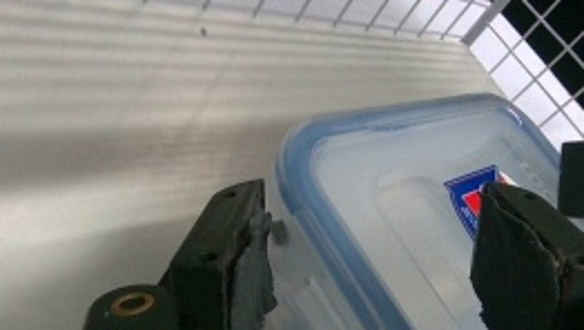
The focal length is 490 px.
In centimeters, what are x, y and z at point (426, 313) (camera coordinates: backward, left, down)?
(-8.5, -2.5, 2.7)

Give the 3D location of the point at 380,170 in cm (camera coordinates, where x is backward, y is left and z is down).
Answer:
(-10.3, -1.9, 0.1)

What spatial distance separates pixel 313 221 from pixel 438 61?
242 millimetres

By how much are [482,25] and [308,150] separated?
0.28 metres

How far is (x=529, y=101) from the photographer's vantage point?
35.3cm

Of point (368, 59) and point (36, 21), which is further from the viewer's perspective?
point (368, 59)

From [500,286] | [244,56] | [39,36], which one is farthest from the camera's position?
[244,56]

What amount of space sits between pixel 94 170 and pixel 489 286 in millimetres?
107

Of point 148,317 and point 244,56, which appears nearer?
point 148,317

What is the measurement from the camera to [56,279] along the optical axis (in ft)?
0.38

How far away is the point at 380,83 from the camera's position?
0.804 feet

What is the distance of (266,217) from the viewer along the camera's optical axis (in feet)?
0.30

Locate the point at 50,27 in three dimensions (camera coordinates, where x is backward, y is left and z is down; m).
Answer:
(-0.164, 0.077, -0.043)

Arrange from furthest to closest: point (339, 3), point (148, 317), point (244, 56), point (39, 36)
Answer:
point (339, 3) > point (244, 56) > point (39, 36) > point (148, 317)

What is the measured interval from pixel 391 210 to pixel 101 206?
0.08 meters

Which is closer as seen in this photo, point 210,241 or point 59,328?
point 210,241

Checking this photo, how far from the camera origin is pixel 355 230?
0.09 metres

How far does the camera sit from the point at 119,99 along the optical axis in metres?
0.16

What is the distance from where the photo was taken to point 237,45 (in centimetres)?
20.7

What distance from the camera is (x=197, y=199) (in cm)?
14.9

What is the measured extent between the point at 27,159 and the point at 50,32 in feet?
0.17

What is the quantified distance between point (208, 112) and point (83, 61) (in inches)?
1.64

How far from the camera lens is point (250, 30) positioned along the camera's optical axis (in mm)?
219
